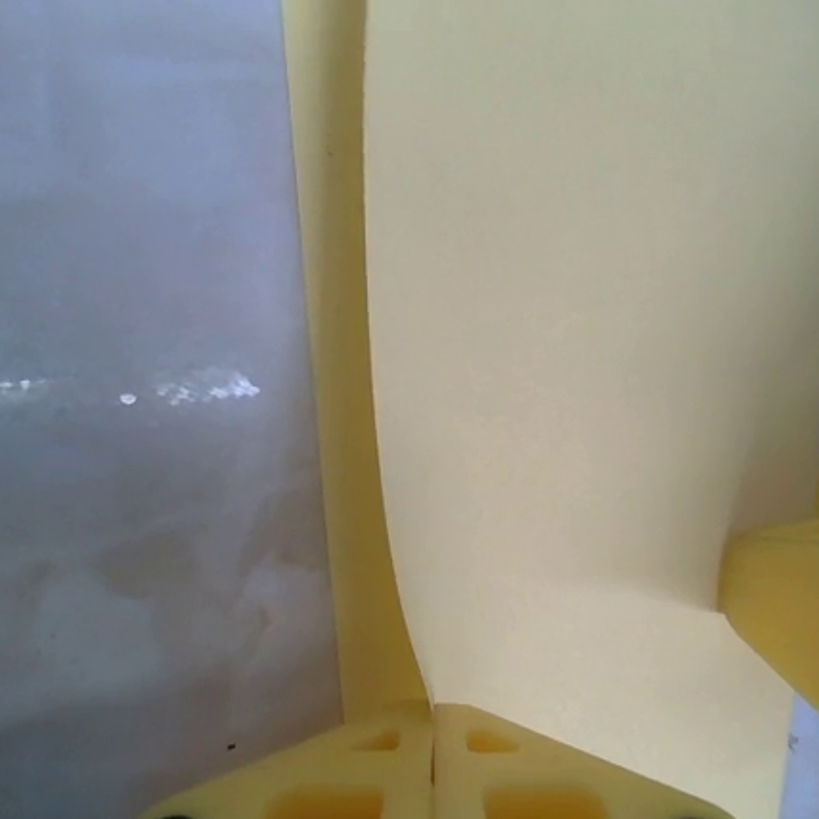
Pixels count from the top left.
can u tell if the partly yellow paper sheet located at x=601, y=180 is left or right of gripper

right

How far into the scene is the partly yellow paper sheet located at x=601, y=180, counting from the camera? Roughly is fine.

5 in

